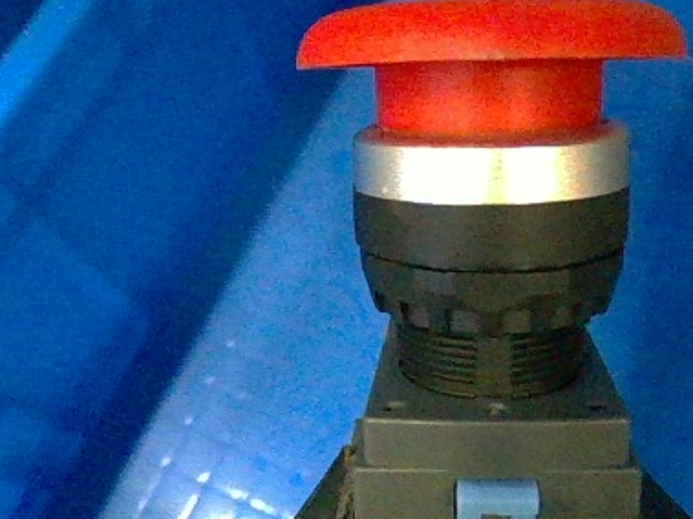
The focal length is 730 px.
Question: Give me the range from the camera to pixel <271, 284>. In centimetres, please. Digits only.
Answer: 36.6

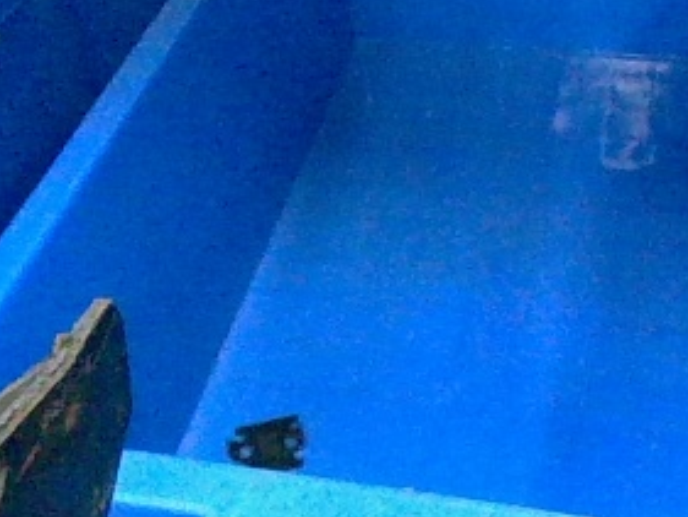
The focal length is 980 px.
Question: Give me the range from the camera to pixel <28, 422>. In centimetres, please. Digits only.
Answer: 8.6

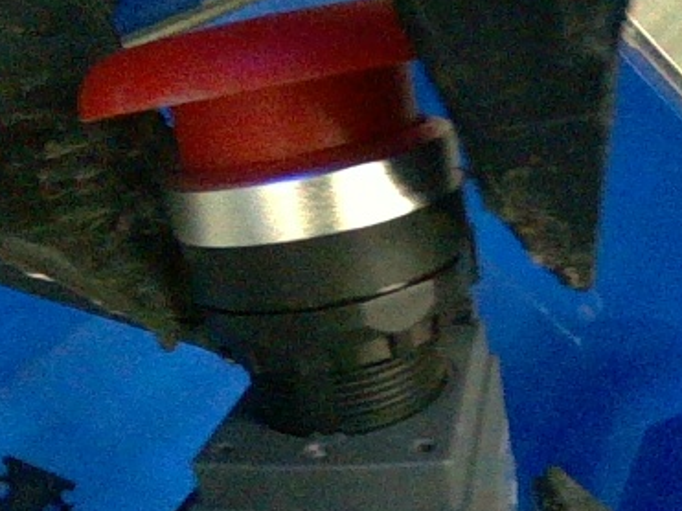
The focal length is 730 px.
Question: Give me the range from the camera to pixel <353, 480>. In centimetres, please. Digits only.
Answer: 6.5

